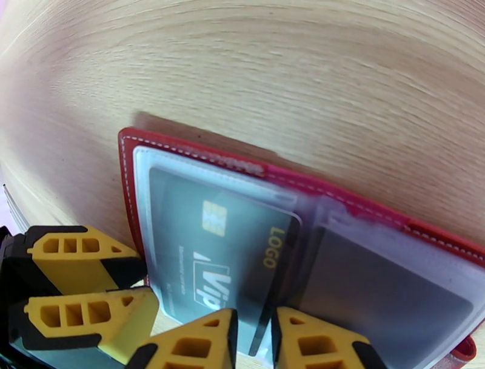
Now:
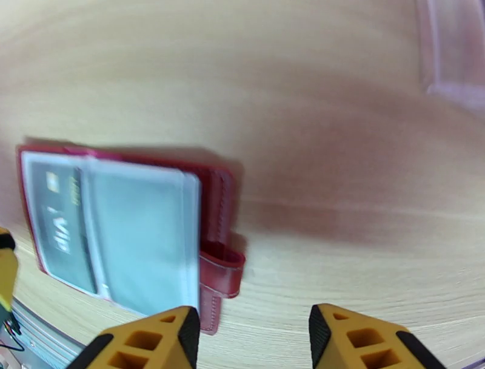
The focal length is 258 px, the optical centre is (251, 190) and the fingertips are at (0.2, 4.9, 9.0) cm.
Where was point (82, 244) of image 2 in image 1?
[261, 315]
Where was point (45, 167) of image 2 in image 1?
[202, 190]
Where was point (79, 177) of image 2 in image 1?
[296, 231]
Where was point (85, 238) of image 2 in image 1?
[267, 309]
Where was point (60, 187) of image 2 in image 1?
[231, 230]
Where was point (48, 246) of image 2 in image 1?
[178, 294]
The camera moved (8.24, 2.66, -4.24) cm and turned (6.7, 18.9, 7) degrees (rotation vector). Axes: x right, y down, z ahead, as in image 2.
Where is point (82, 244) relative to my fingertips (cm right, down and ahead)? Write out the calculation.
Same point in image 1: (261, 315)
Lens distortion: small
Without the rotation = (261, 315) rotated by (-6.7, -18.9, -7) degrees = (191, 363)
Parallax in y = 363 - 244 = 119 px
Pixels from centre = 363 - 190 = 173 px
Depth = (focal length * move down - pixels from centre * move ahead) / parallax = (258 * 2.66 - 173 * (-4.24)) / 119 = (686.28 - (-733.52)) / 119 = 1419.8 / 119 = 11.9 cm
Right of the camera: about -9.8 cm
Down from the camera: about 3.1 cm
Offset = (right, down, depth) - fingertips = (-9.8, 3.1, 11.9) - (0.2, 4.9, 9.0) = (-10.0, -1.8, 2.9) cm
Between the fingers? no
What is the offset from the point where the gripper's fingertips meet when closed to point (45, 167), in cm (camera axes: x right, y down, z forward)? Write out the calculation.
Same point in image 1: (202, 190)
Lens distortion: too large to triangulate
Depth by eye: about 11.2 cm
Right of the camera: about -12.3 cm
Down from the camera: about -1.4 cm
Offset = (right, down, depth) - fingertips = (-12.3, -1.4, 11.2) - (0.2, 4.9, 9.0) = (-12.5, -6.3, 2.2) cm
Between the fingers? no
